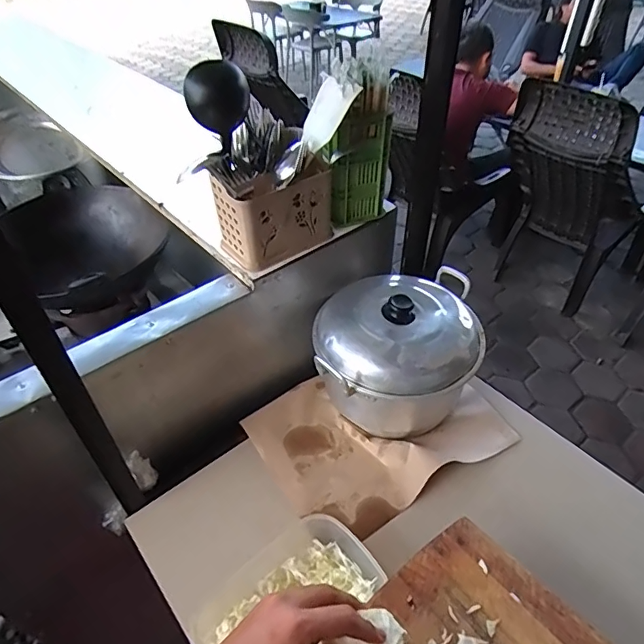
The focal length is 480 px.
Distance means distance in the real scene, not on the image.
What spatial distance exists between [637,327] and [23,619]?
241.8 centimetres

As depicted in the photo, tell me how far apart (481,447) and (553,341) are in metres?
1.655

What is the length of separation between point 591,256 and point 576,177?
46.4 centimetres

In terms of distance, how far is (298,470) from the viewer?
0.733 metres

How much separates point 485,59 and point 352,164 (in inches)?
79.21

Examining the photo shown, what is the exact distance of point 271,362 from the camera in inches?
31.35

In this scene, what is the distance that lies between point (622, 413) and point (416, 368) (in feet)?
5.475

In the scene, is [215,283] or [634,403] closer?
[215,283]

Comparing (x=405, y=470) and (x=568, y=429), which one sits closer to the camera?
(x=405, y=470)

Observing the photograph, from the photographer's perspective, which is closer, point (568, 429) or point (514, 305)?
point (568, 429)

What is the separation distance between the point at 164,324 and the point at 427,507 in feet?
1.472

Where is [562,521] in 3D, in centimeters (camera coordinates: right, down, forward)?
(35.2, 29.2, 71.0)

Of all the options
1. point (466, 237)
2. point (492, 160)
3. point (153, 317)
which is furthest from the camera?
point (466, 237)

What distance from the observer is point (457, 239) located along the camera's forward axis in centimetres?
273.7

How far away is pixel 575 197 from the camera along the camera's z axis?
201.7 centimetres

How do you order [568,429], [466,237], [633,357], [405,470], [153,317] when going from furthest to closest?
[466,237], [633,357], [568,429], [405,470], [153,317]

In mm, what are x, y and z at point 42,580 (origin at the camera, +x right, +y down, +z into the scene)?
(-430, 397, 746)

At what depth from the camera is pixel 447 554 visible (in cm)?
50.6

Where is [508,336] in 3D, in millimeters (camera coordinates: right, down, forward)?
(866, 68, 2254)

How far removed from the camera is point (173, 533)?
662 mm

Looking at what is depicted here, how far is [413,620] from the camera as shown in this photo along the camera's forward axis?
0.460 meters

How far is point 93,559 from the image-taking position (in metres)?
0.782

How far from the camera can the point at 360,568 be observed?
0.592 m
